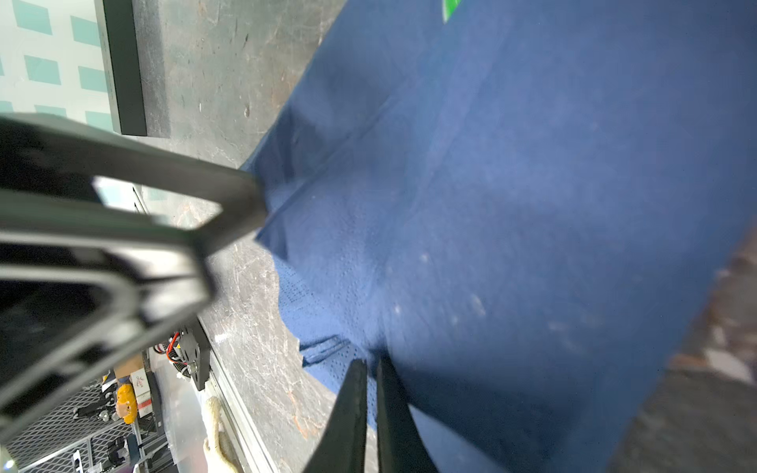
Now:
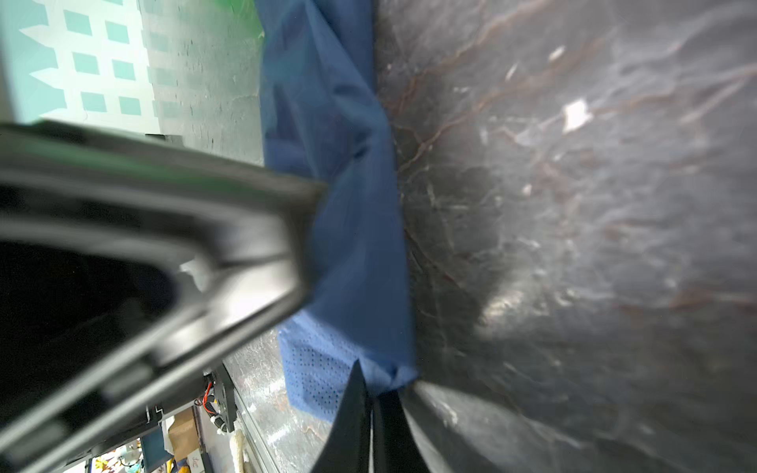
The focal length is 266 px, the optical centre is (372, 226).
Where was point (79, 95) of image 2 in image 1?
out of view
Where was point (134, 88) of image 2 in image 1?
out of view
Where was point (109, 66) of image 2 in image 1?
out of view
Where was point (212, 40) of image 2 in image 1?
out of view
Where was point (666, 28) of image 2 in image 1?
out of view
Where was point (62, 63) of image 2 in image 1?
out of view
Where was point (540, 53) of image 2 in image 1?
out of view
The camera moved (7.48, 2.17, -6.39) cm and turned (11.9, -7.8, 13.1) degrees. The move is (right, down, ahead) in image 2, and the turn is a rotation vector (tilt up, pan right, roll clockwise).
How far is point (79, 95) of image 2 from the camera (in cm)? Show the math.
Match in image 1: out of view, so can't triangulate
Depth by eye ≈ 47.2 cm
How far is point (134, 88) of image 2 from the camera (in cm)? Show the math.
Match in image 1: out of view, so can't triangulate
Depth by eye ≈ 51.9 cm
